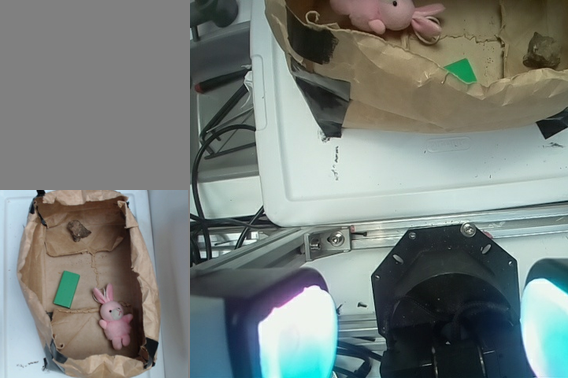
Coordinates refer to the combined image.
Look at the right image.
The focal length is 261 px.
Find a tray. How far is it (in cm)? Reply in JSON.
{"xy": [439, 169], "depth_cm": 28.7}
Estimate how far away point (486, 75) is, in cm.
28.5
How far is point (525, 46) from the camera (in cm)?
27.7
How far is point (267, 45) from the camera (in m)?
0.285
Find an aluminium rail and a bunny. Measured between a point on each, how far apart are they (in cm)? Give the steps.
Aluminium rail: pixel (386, 234), depth ≈ 30.1 cm
Bunny: pixel (385, 13), depth ≈ 25.2 cm
Offset in the image plane ≈ 22.8 cm
Depth offset = 30.1 - 25.2 = 4.9 cm
Straight-line distance = sqrt(offset in the image plane^2 + depth offset^2) = sqrt(22.8^2 + 4.9^2) = 23.3 cm
